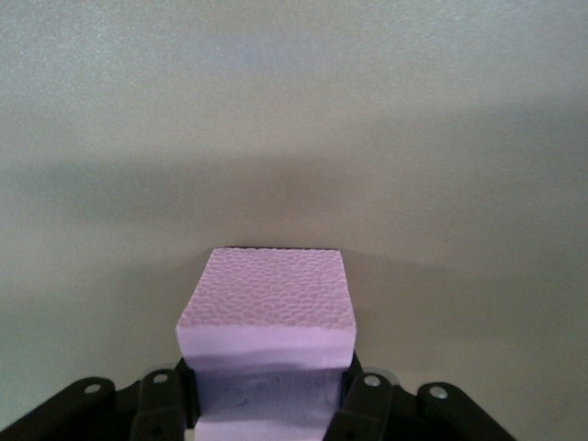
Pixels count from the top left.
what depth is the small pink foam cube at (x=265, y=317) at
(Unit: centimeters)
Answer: Roughly 12.0 cm
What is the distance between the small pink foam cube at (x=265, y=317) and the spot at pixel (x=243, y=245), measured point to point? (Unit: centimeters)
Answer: Roughly 5.6 cm
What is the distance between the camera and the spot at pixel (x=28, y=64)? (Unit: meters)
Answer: Roughly 0.144 m
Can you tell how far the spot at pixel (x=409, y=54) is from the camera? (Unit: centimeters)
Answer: Roughly 13.7 cm
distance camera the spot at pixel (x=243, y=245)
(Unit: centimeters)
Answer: Roughly 17.0 cm
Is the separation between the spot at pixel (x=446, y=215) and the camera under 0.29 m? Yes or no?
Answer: Yes
